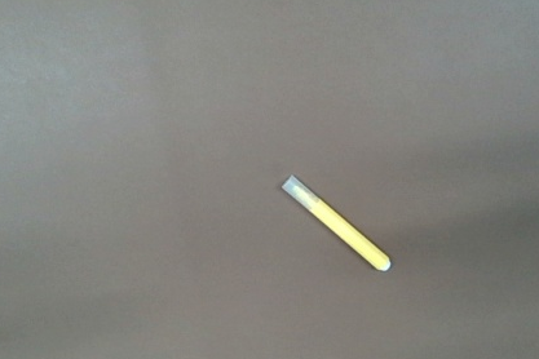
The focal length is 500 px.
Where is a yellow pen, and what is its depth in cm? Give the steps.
Location: (335, 225)
Opposite edges: (285, 180), (389, 269)
Size in pixels = √((389 - 285)² + (269 - 180)²) = 137 px
Real size ≈ 13.7 cm
Depth = focal length × real size / size in pixels = 500 × 13.7 / 137 = 50.0 cm
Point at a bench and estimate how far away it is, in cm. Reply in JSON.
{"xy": [43, 87], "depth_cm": 46.8}
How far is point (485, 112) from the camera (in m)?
0.471
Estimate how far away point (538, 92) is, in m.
0.466
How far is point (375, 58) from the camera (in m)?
0.461
